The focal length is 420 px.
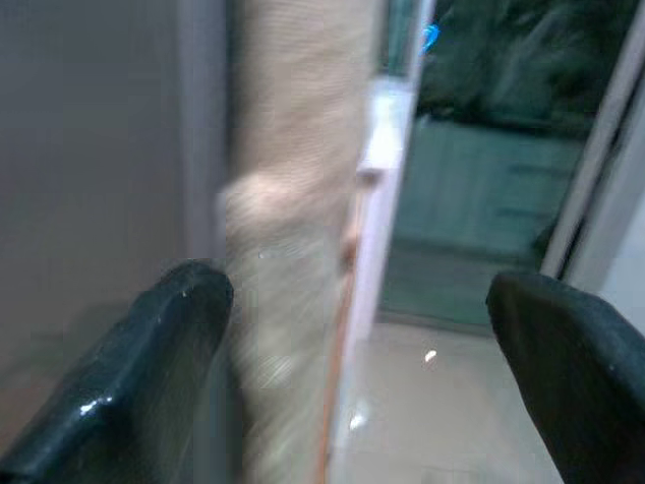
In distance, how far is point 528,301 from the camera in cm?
8.4

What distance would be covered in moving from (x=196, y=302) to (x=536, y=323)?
66mm

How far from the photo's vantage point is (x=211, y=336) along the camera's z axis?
89 millimetres

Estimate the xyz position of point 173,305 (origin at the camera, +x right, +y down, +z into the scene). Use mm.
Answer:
(-26, 11, 73)

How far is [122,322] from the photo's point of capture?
0.072 m

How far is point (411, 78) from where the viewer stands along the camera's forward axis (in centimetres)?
103.6

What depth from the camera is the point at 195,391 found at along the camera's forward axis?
0.082 m

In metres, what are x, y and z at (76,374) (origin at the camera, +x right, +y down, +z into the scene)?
(-0.036, 0.020, 0.062)

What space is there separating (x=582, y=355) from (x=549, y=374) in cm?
1.0

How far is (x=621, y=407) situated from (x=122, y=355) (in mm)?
72

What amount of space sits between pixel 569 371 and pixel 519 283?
0.023 m

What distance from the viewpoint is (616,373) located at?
59 millimetres

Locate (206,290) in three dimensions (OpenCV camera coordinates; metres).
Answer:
(-0.024, 0.010, 0.086)

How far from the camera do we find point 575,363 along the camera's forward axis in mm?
67

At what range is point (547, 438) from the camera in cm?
7.4

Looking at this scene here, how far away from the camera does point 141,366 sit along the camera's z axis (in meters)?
0.061
